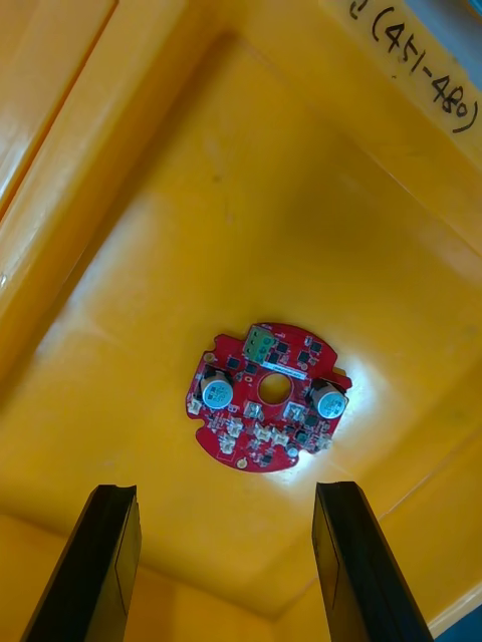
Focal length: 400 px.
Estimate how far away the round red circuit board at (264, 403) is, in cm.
23.5
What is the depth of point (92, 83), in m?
0.113
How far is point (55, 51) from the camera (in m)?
0.109
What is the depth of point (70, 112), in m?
0.115
